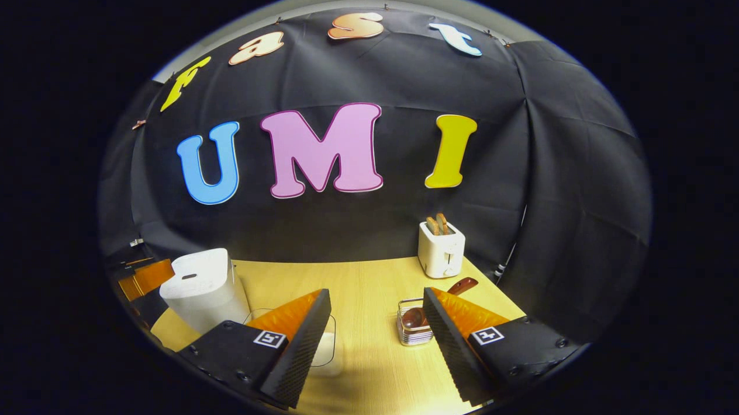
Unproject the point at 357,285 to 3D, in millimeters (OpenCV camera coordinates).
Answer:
(-40, 292, 571)

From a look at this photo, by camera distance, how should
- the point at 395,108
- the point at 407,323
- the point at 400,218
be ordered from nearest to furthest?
the point at 407,323 → the point at 395,108 → the point at 400,218

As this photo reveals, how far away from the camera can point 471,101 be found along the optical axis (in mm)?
494

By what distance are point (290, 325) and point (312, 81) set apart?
60.4cm

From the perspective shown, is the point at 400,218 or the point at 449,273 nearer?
the point at 449,273

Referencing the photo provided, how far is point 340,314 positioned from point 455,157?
2.185 feet

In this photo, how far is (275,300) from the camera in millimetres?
473

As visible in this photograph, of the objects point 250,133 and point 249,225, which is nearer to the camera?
point 250,133

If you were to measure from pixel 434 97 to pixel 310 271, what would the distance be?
0.826 meters

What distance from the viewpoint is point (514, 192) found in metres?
0.597

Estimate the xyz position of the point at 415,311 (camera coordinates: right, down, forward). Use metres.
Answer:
(0.095, 0.241, 0.321)

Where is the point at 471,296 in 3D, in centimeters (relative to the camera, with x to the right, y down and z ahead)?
(30.4, 29.7, 44.2)

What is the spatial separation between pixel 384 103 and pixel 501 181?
0.542 meters

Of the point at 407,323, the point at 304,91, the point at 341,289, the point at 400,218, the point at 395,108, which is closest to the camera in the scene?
the point at 407,323

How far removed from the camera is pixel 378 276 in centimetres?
61.8

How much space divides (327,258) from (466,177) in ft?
2.074

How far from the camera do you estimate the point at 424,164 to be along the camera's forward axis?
1.918 ft

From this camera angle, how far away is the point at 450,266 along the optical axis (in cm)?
54.6

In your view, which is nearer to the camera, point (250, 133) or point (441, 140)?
point (250, 133)

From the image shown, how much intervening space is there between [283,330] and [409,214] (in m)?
0.619

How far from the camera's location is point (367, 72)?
0.422 m

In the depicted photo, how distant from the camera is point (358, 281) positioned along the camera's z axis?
1.948 ft

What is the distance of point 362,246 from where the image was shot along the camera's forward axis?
0.686 metres
